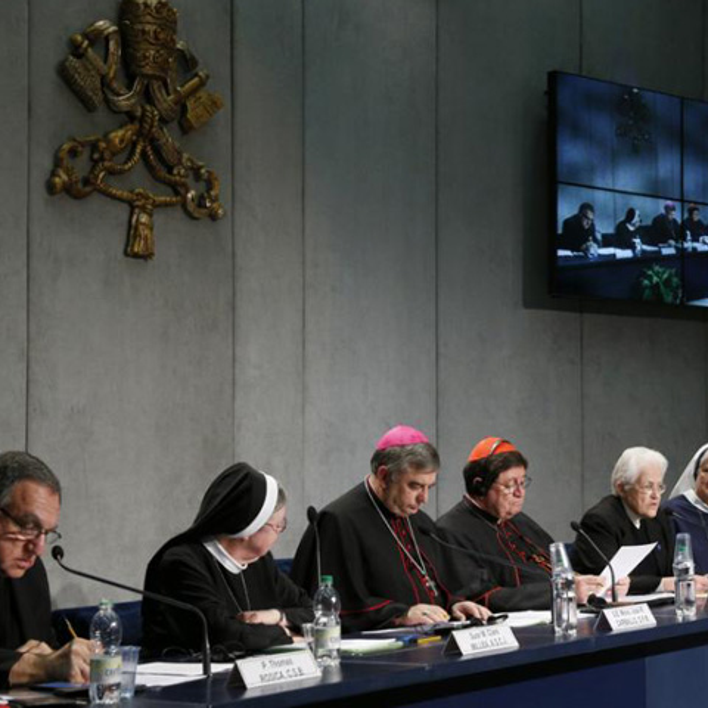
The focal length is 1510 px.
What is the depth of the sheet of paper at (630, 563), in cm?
495.3
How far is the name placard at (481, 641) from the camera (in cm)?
362.9
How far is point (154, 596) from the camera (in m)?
3.19
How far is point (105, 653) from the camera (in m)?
2.87
